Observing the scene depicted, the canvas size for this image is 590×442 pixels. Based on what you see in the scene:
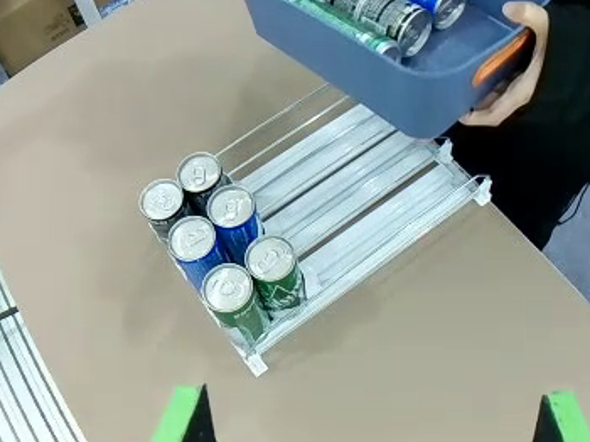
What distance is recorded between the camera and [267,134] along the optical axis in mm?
855

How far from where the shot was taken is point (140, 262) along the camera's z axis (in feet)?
2.58

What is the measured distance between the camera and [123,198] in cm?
83.5

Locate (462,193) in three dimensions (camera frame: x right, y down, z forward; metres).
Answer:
(0.219, -0.037, 0.775)

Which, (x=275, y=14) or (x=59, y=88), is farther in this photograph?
(x=59, y=88)

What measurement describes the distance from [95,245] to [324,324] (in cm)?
33.3

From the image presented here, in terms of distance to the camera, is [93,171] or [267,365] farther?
[93,171]

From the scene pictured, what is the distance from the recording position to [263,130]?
2.820ft

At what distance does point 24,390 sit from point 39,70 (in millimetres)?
531

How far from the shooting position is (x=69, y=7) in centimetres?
195.7

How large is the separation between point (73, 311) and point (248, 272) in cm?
30.0

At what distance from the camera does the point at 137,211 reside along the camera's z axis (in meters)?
0.82

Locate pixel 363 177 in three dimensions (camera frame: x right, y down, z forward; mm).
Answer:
(90, -57, 802)

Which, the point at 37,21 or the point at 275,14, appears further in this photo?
the point at 37,21

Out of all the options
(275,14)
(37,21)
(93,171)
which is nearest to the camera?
(275,14)

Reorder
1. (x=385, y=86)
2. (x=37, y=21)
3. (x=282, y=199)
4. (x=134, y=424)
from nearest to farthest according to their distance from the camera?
(x=385, y=86)
(x=134, y=424)
(x=282, y=199)
(x=37, y=21)

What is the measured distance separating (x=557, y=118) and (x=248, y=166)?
0.42 meters

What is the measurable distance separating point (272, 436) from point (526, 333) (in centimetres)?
32.6

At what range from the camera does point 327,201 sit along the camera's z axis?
31.12 inches

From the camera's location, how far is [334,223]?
774mm

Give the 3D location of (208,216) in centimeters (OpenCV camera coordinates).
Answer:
(-9.3, -0.5, 64.3)

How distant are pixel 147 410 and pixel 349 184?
386 mm

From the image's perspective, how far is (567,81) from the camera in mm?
516
